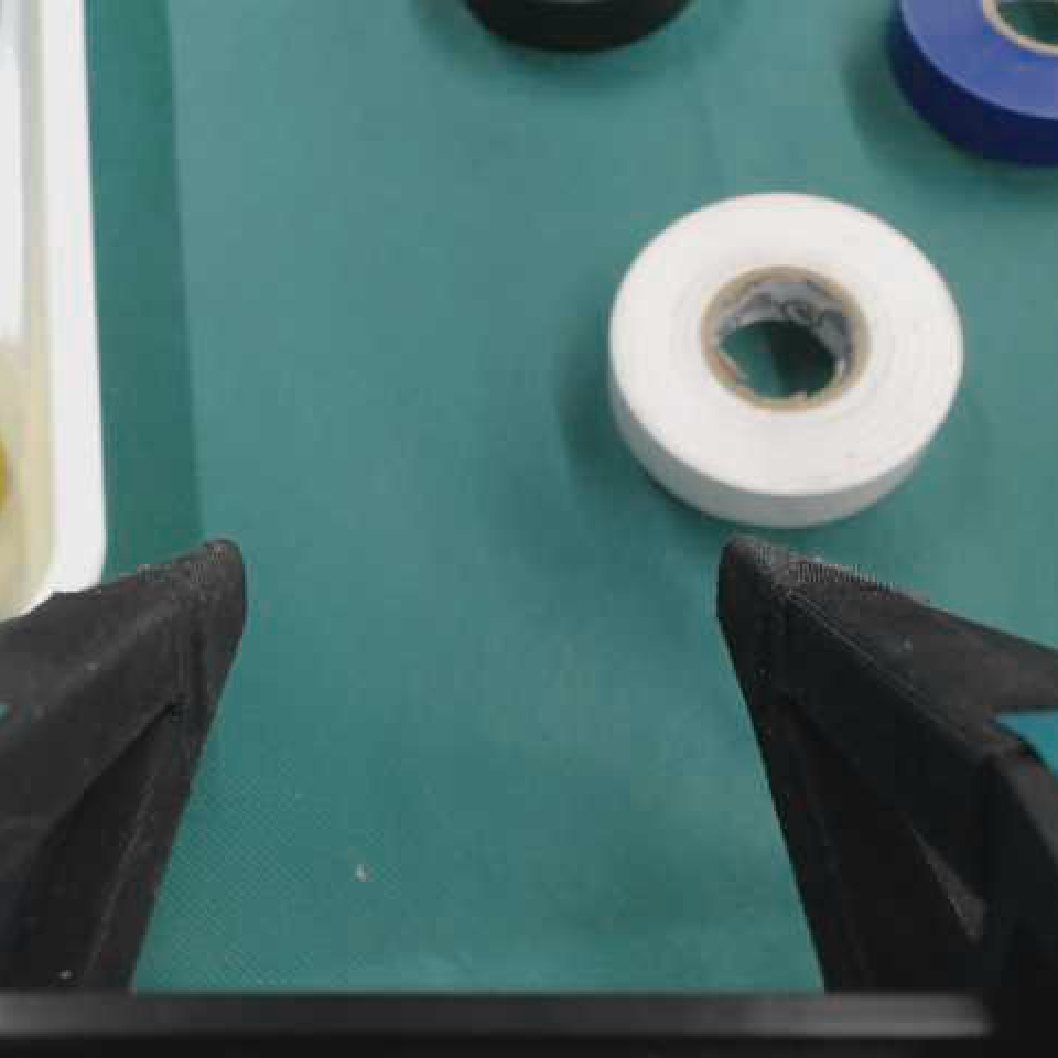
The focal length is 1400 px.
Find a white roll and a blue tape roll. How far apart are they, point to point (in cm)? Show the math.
White roll: at (799, 258), depth ≈ 31.7 cm
Blue tape roll: at (1010, 98), depth ≈ 33.1 cm
Difference in the image plane ≈ 6.8 cm
Depth difference = 33.1 - 31.7 = 1.4 cm
Distance = sqrt(difference in the image plane^2 + depth difference^2) = sqrt(6.8^2 + 1.4^2) = 6.9 cm
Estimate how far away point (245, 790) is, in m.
0.297
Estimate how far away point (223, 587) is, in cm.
15.9
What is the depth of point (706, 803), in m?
0.289
